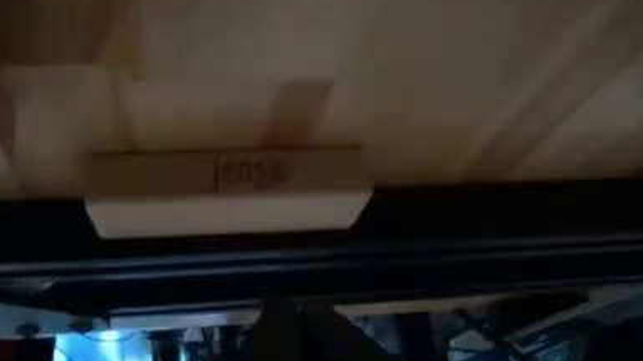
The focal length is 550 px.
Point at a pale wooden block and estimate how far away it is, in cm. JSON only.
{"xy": [170, 193], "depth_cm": 14.0}
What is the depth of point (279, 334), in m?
0.086
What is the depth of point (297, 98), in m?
0.129
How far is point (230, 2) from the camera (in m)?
0.100
